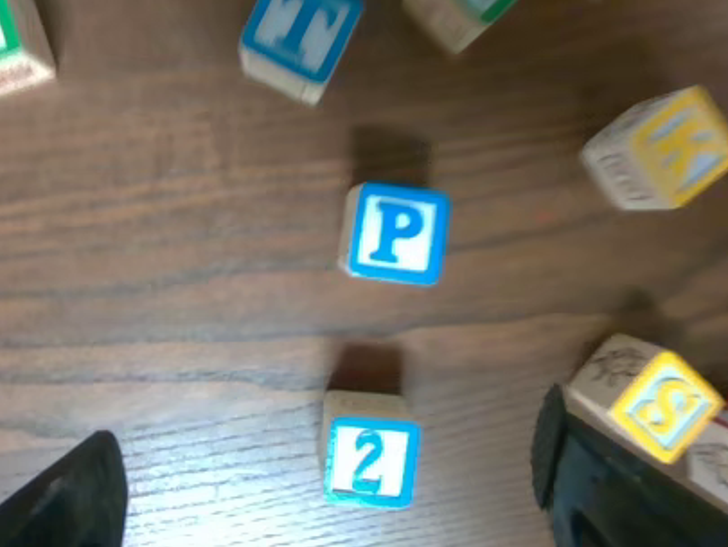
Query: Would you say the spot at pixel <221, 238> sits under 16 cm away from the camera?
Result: No
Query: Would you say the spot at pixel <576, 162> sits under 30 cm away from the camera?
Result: Yes
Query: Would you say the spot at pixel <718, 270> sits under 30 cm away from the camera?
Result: Yes
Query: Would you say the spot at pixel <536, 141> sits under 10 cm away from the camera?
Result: No
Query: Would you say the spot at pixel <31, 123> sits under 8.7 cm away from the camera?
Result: No
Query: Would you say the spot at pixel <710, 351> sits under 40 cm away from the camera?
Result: Yes
